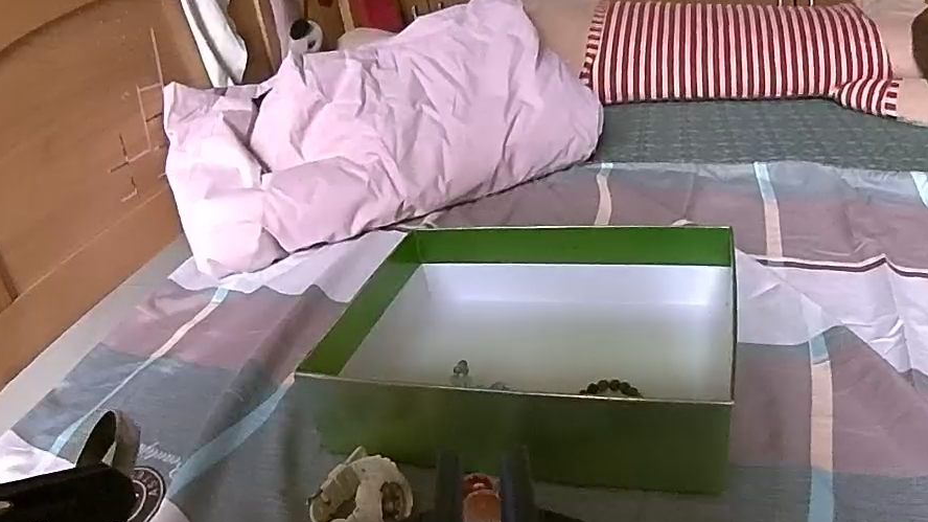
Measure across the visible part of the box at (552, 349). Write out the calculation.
True size ≈ 29.1 cm
Edges: (324, 336), (733, 361)
Size in pixels = √((733 − 324)² + (361 − 336)²) = 410 px
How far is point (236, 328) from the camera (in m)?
0.61
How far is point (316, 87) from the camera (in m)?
0.75
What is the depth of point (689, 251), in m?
0.48
